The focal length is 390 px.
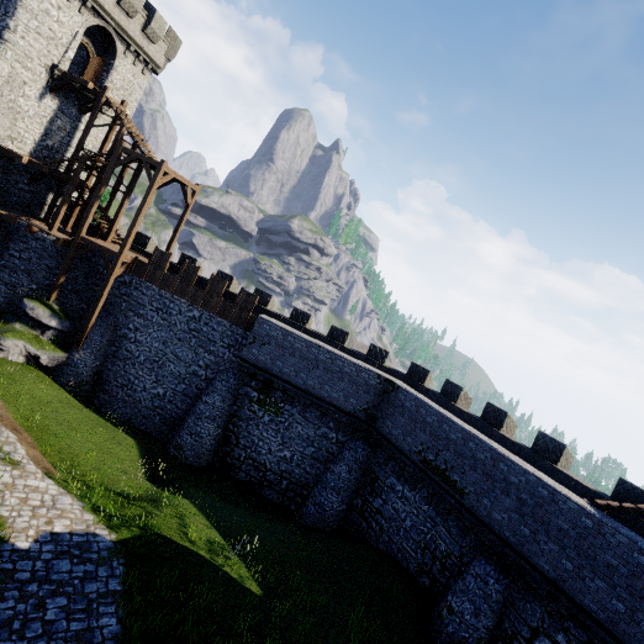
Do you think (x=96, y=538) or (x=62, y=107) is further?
(x=62, y=107)

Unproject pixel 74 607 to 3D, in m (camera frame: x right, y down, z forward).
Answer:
(-5.84, 6.80, 10.31)

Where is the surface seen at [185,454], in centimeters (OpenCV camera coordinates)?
(-711, 701, 2202)

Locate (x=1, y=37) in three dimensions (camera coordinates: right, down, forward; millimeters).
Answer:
(-17705, -15881, 22605)

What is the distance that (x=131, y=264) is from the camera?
24717mm

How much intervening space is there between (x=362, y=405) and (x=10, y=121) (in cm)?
2670

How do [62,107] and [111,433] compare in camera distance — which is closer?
[111,433]

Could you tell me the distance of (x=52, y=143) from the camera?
90.4ft

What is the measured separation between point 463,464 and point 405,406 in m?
4.10

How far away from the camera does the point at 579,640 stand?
39.9ft

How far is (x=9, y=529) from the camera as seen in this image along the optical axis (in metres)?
11.6

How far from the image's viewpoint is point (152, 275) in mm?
24430

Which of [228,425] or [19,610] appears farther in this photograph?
[228,425]

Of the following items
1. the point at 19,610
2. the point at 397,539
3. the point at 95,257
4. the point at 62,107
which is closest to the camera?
the point at 19,610

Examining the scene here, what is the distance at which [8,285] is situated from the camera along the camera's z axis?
24548mm

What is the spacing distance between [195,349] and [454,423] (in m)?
15.0

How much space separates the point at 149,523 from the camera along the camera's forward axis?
13761 millimetres

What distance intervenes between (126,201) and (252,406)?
1540 centimetres

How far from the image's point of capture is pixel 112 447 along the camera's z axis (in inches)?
805

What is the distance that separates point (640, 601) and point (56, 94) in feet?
124

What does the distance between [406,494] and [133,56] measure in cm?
3491

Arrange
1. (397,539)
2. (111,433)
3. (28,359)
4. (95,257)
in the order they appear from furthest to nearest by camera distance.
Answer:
(95,257), (28,359), (111,433), (397,539)

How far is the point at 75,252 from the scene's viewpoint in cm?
2425
